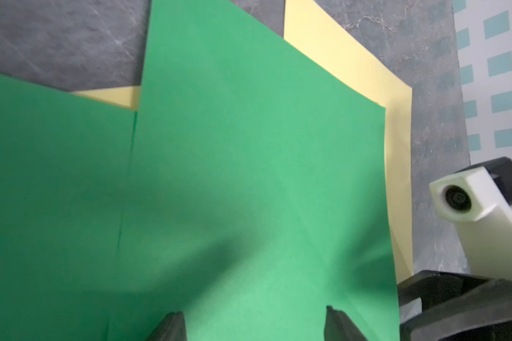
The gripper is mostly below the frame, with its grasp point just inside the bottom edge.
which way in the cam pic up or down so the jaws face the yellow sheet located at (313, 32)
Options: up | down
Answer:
up
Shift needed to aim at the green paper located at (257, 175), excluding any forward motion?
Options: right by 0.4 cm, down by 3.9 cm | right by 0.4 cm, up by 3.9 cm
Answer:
right by 0.4 cm, up by 3.9 cm
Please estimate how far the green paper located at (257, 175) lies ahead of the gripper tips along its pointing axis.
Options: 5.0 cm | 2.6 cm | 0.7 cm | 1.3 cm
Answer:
5.0 cm
